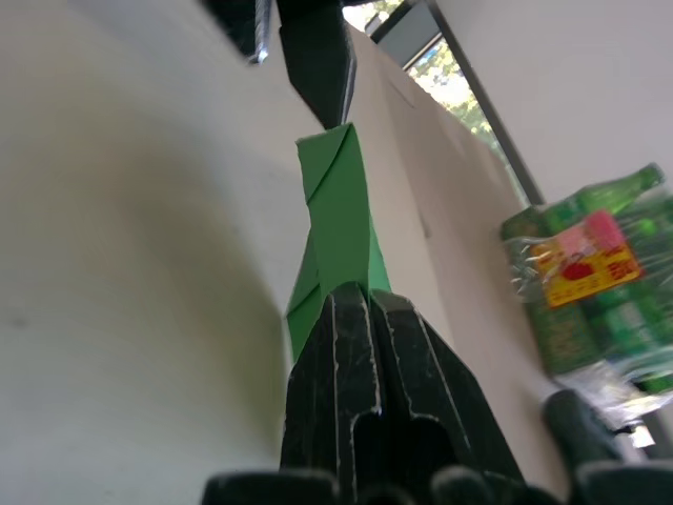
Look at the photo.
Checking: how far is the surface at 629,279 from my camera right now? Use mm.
371 mm
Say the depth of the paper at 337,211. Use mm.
117 mm
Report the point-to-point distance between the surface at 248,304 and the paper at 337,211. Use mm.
93 mm
